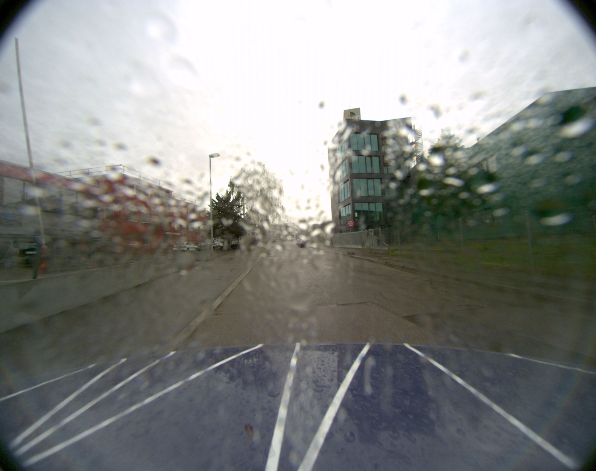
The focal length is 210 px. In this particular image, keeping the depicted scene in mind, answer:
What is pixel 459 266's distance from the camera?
376 inches

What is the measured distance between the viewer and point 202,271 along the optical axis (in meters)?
11.3

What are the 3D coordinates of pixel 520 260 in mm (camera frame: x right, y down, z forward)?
(9170, 946, 8674)

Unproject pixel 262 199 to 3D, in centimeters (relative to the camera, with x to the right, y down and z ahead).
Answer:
(-548, -573, 3142)

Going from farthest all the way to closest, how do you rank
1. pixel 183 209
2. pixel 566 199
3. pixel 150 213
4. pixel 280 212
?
1. pixel 183 209
2. pixel 280 212
3. pixel 150 213
4. pixel 566 199

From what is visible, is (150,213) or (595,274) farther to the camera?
(150,213)

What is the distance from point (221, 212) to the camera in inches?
1203

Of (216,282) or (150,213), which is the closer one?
(216,282)

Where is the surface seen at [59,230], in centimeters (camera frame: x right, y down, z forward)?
(-1617, -47, 1413)

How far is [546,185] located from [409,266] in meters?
10.00

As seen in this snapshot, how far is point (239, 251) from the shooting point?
27.0 meters

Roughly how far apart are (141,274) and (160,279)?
1.34 meters

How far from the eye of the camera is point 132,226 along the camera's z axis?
25071mm

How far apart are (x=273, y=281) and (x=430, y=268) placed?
23.9ft

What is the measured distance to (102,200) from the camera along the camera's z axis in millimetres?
24220

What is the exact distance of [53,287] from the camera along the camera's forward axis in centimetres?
427

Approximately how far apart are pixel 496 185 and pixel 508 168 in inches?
59.2

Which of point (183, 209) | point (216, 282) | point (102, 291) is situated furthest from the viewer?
point (183, 209)

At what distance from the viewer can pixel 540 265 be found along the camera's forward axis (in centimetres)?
683

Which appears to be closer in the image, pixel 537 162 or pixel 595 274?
pixel 595 274

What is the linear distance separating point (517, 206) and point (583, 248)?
6756 mm

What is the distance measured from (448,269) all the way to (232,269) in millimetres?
10681

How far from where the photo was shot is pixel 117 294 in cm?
603
